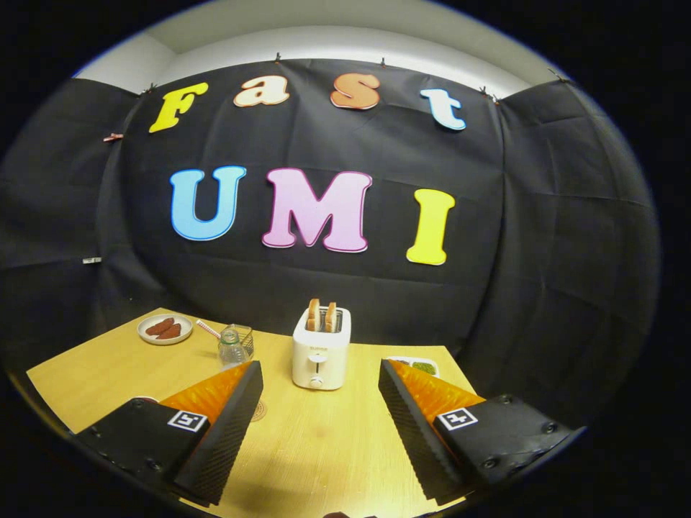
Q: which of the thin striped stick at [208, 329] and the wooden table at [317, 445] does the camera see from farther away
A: the thin striped stick
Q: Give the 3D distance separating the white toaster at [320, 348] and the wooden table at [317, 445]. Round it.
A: about 0.22 meters
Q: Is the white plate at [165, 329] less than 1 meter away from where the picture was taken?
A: yes
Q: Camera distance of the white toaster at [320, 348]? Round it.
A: about 0.43 meters
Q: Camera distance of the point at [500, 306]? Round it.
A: about 0.75 meters
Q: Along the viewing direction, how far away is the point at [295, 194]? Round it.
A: about 0.73 meters
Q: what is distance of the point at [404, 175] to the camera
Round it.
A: about 0.75 meters
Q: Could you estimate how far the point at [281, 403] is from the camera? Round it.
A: about 0.39 meters
